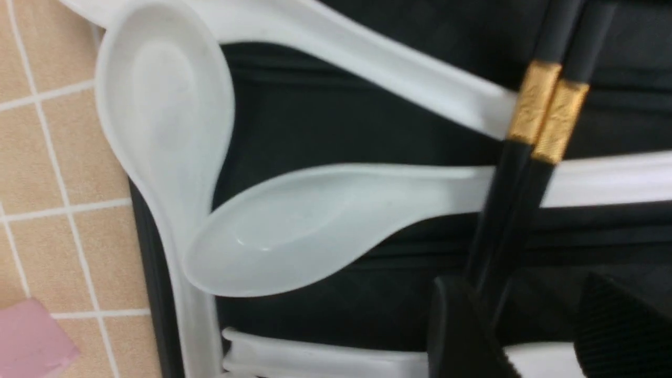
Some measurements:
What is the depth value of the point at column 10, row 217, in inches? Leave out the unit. 9.3
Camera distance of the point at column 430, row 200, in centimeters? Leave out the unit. 14.8
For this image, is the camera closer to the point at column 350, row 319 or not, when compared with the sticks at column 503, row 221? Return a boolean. false
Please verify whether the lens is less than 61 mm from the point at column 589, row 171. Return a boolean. false
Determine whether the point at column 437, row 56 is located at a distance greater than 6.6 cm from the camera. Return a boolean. true
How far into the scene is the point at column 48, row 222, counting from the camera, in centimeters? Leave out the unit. 22.7
